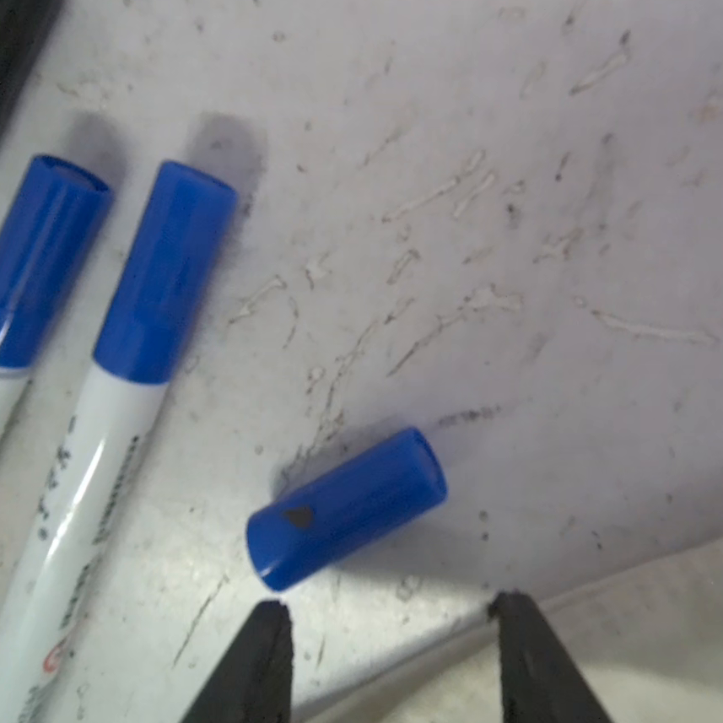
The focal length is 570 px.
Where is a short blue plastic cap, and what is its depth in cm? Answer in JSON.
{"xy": [383, 488], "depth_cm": 9.7}
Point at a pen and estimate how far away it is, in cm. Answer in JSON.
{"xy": [62, 200], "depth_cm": 9.4}
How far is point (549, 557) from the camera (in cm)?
10.3
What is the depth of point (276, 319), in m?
0.104
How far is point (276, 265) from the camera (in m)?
0.103
